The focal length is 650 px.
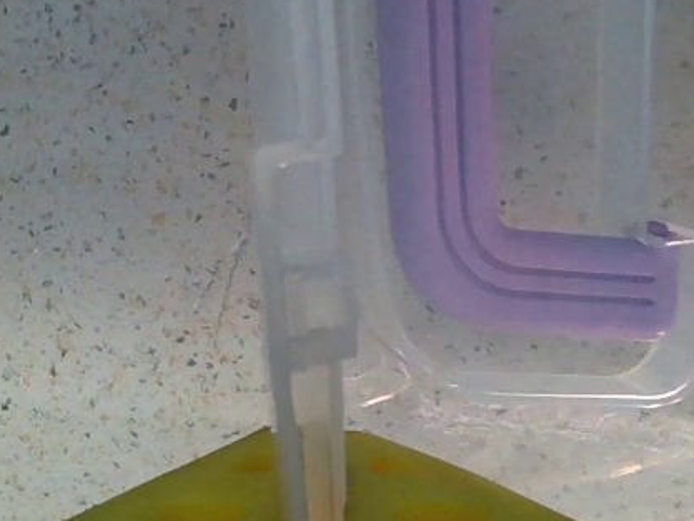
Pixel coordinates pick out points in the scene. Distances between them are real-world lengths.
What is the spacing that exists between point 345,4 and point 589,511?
0.157 m

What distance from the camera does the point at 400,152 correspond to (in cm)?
17.3

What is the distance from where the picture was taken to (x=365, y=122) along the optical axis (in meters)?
0.173

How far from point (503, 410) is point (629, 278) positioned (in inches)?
2.00

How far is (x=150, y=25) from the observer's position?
18.1 cm

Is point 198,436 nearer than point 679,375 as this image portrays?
No

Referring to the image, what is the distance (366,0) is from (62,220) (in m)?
0.118

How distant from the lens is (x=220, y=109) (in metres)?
0.183

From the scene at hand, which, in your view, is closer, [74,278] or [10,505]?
[74,278]

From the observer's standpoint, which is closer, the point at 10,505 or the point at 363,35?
the point at 363,35

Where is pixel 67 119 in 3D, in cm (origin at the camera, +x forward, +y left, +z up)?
(19.4, 8.7, 4.4)

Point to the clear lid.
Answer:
(295,165)

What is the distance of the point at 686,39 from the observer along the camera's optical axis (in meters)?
0.155

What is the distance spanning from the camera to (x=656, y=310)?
0.169 m

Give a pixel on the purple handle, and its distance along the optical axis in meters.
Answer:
(445, 132), 0.170 meters

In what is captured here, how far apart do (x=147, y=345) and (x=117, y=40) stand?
0.095 meters

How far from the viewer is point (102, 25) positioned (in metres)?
0.184

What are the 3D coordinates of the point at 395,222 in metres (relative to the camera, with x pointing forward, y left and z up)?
(0.178, -0.013, 0.011)

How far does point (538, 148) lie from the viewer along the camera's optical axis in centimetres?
16.8
